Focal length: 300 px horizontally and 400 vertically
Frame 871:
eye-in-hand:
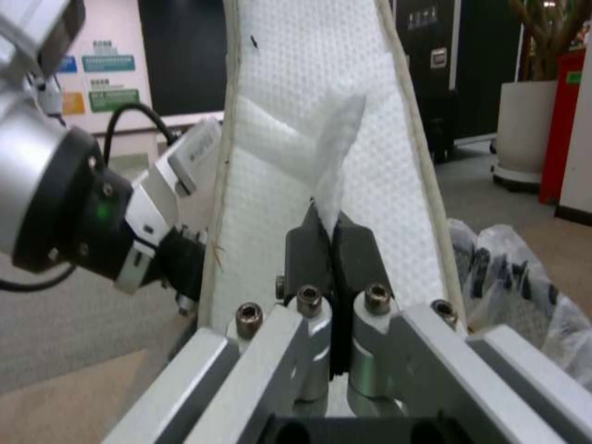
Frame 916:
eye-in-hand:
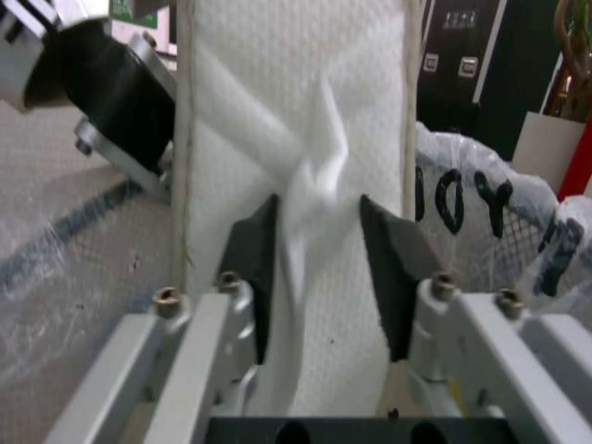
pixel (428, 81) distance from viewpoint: 2.55 m
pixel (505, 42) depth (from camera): 2.10 m
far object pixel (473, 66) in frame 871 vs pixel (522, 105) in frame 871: Pixel (473, 66) in frame 871
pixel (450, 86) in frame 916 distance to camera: 2.37 m
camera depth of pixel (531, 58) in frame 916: 2.21 m
